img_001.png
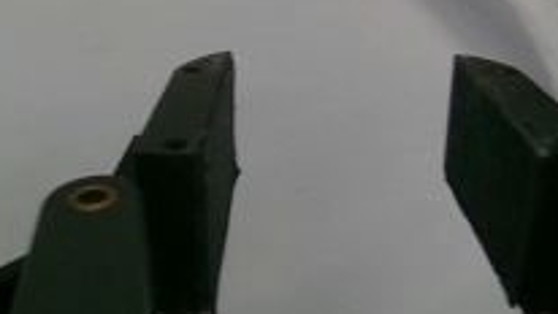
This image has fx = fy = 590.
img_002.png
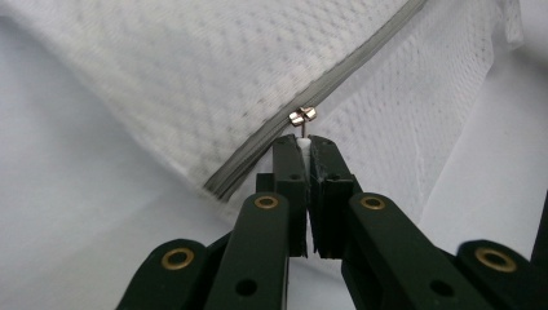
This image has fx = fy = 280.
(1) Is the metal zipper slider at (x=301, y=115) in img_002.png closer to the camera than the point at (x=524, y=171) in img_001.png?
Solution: no
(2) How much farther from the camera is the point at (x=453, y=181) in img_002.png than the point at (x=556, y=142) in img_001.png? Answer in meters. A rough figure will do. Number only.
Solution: 0.09
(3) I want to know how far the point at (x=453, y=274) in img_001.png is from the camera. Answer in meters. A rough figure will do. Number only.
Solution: 0.16
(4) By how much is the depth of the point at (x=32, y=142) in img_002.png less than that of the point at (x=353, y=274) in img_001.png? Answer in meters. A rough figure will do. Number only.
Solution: 0.04
